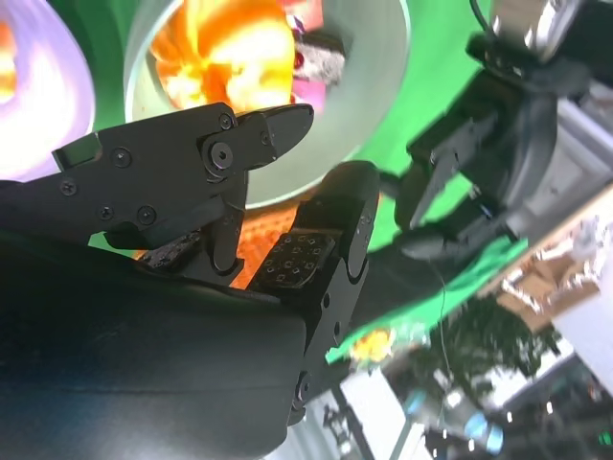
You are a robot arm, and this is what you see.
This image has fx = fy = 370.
Now find how far the bread at <219, 47> is from point <415, 271>.
Around 103.1 cm
Can you tell how far point <56, 113> is from the camera?
Around 25.8 cm
Order point <415, 271> and the bread at <219, 47> by distance to the camera: which is closest?
The bread at <219, 47>
Does point <341, 121> or point <30, 81> sit farther from the camera?
Point <341, 121>
